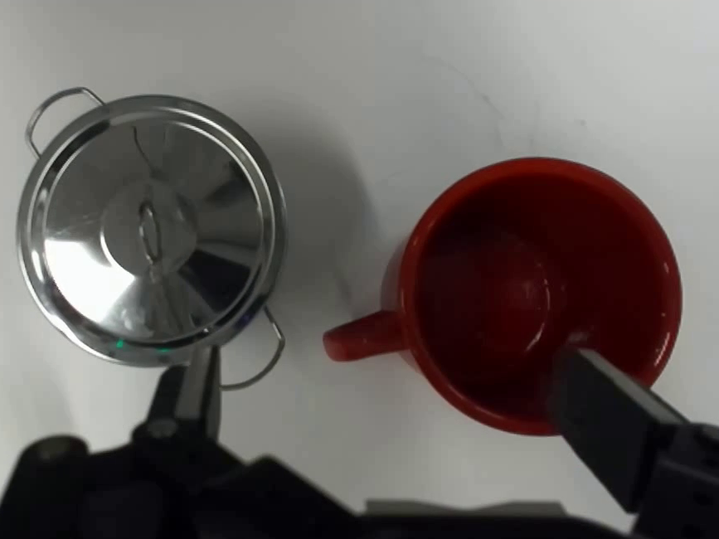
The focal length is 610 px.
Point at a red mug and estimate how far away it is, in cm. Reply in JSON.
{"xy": [531, 272], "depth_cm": 27.2}
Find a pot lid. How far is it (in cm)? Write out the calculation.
Pixel: (153, 210)
Opposite edges: (150, 96), (150, 364)
Span in pixels = 364 - 96 = 268 px
Real span ≈ 9.7 cm
Distance = focal length × real span / span in pixels = 610 × 9.7 / 268 = 22.1 cm
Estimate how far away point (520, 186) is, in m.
0.214
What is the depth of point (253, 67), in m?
0.286
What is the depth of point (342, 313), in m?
0.283
